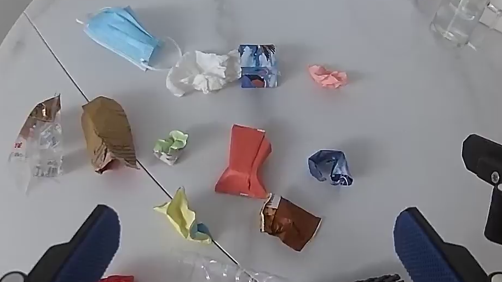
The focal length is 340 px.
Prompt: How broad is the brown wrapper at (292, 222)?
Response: 4.0 centimeters

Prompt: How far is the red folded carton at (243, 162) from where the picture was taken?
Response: 36.3 centimeters

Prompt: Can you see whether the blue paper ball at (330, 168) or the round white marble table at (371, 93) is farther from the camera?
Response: the round white marble table

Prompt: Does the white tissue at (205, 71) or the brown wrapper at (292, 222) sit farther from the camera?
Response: the white tissue

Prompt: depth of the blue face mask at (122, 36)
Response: 46.1 centimeters

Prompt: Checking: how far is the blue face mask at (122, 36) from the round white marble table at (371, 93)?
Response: 37.3 centimeters

